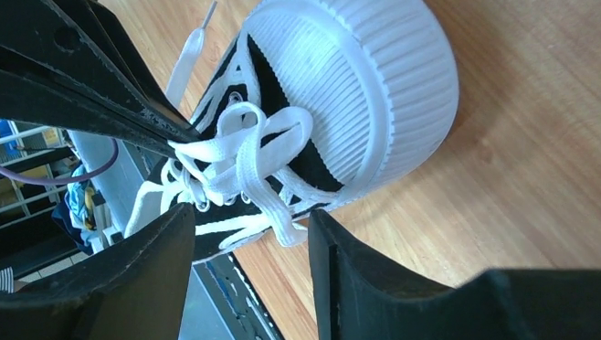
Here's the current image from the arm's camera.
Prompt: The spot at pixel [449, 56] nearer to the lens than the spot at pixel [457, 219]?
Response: Yes.

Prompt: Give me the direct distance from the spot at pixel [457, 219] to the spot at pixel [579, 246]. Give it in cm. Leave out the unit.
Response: 4.0

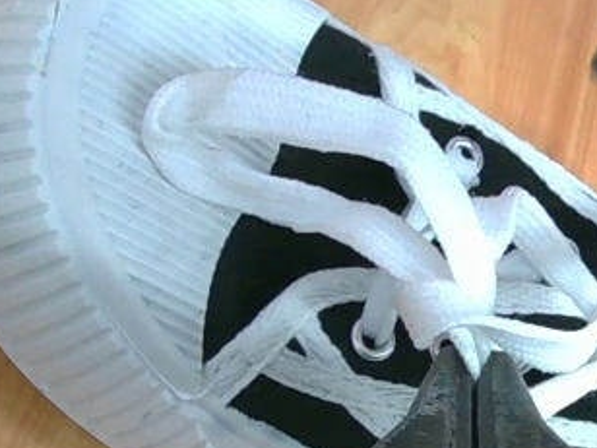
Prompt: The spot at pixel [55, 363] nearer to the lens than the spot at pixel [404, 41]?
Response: Yes.

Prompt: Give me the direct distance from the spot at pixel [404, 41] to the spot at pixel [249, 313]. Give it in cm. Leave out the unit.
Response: 11.4

